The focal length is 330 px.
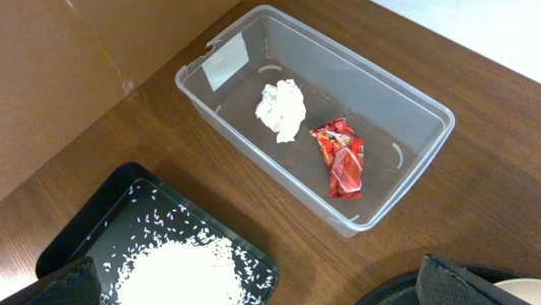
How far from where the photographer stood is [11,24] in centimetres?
36.7

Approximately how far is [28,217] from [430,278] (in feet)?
1.83

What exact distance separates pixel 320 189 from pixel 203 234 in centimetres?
16.8

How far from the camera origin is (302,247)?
0.42 meters

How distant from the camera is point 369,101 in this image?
467mm

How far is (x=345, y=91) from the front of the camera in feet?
1.61

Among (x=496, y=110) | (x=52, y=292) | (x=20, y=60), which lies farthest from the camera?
(x=496, y=110)

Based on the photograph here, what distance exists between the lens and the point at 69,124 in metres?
0.50

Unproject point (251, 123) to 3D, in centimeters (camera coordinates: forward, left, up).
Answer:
(50.9, 2.9, 4.5)

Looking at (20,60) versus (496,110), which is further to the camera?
(496,110)

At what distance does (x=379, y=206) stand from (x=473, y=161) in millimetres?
148

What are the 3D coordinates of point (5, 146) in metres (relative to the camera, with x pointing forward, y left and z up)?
(0.442, 0.367, 0.008)

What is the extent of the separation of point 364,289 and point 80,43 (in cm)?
48.7

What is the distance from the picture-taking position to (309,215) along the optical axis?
0.44m

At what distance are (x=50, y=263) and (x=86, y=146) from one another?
190 mm

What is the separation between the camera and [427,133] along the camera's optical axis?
0.42 metres

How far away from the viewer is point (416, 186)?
44.5cm

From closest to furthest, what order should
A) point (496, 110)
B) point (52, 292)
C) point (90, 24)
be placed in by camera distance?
point (52, 292), point (90, 24), point (496, 110)

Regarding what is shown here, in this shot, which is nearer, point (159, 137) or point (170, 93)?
point (159, 137)

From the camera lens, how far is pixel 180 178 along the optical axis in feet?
1.57

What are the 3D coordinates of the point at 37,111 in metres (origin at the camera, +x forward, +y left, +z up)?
(0.451, 0.327, 0.057)

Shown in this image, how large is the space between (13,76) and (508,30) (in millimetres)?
674
